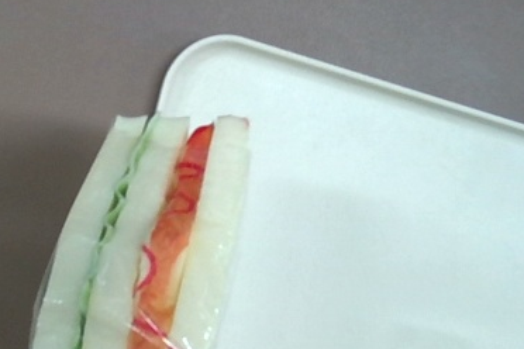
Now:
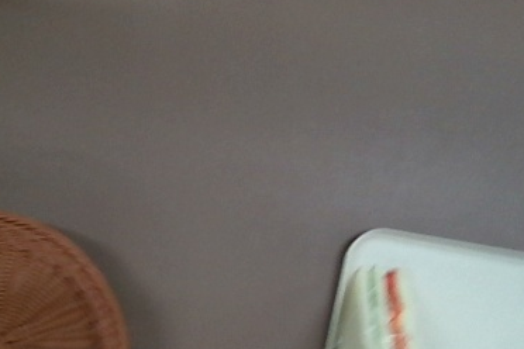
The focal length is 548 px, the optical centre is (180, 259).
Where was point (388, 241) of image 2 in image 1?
[244, 63]
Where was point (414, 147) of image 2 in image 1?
out of view
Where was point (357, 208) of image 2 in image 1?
out of view
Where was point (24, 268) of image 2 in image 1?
out of view
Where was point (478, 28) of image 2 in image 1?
out of view
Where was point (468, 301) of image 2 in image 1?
[373, 187]
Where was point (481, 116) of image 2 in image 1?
out of view
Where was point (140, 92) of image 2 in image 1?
out of view
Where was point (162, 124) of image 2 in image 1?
out of view
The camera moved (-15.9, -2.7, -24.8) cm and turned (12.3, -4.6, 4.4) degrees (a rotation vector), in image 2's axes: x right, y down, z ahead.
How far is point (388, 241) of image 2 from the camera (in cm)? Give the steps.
Match in image 1: (244, 63)
Lens distortion: small
Corrected for the turn = (244, 63) rotated by (-12.3, 4.6, -4.4) degrees = (274, 181)
Disparity in x = 274 - 388 = -114 px
Pixels from centre = 274 - 180 = 94 px
Depth = (focal length × move right - pixels from centre × move ahead) / disparity = (548 × (-15.9) - 94 × (-24.8)) / (-114) = (-8713.2 - (-2331.2)) / (-114) = -6382 / (-114) = 56.0 cm
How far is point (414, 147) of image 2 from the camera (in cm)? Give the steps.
Match in image 1: out of view, so can't triangulate
Depth ≈ 55.0 cm
